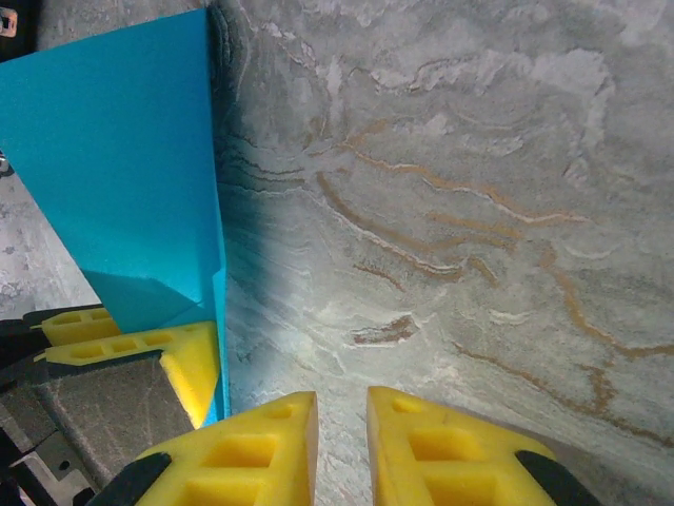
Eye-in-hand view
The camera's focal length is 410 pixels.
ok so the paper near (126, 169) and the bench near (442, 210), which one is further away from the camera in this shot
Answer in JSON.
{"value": "paper"}

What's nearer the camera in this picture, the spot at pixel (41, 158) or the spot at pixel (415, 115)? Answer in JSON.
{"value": "spot at pixel (415, 115)"}

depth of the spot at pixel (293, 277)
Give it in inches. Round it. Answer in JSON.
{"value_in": 6}

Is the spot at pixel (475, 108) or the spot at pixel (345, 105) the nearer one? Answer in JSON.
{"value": "spot at pixel (475, 108)"}

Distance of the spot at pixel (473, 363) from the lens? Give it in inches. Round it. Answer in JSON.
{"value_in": 4}

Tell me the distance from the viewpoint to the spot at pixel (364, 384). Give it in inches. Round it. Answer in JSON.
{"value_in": 5}

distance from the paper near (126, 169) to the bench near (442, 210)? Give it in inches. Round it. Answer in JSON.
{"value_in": 4}

